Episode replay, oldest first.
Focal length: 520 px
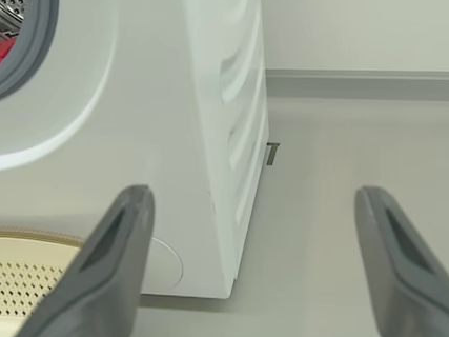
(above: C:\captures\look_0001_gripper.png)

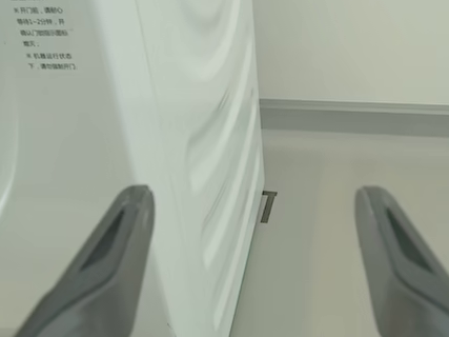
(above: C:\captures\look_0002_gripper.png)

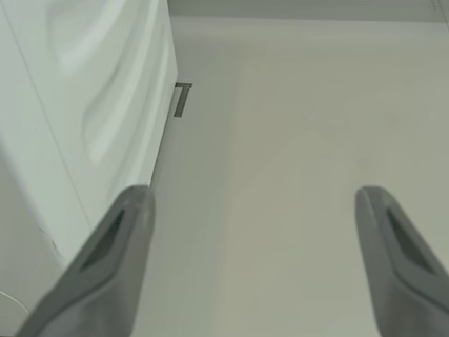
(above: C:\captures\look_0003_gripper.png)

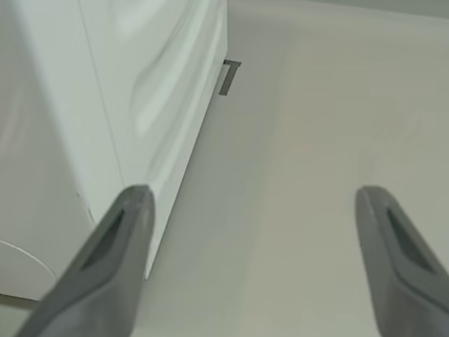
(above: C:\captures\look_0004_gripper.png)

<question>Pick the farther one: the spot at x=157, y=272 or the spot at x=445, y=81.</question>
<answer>The spot at x=445, y=81 is more distant.</answer>
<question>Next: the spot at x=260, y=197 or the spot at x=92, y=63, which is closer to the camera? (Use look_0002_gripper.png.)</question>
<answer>The spot at x=92, y=63, it seems.</answer>
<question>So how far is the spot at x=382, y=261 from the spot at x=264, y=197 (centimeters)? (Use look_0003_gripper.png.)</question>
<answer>Close to 57 cm.</answer>
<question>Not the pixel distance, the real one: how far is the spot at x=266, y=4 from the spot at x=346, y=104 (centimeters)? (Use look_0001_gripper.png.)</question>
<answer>Roughly 31 cm in a straight line.</answer>
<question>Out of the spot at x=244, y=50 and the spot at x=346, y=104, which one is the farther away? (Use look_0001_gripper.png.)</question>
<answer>The spot at x=346, y=104 is further away.</answer>
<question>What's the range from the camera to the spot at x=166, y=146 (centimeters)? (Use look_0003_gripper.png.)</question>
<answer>About 75 cm from the camera.</answer>
